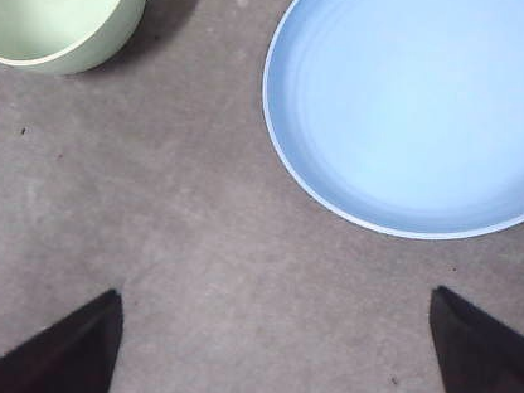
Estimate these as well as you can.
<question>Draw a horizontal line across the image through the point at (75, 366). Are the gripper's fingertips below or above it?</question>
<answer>above</answer>
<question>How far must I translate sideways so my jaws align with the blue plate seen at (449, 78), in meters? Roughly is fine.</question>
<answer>0.10 meters right</answer>
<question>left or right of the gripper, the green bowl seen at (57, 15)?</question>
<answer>left</answer>
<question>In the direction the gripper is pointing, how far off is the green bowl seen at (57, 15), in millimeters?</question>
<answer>approximately 341 millimeters</answer>
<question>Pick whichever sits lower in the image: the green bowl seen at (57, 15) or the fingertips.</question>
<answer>the fingertips</answer>
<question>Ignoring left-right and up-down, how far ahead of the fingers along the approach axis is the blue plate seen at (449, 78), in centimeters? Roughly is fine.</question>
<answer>approximately 23 centimeters</answer>
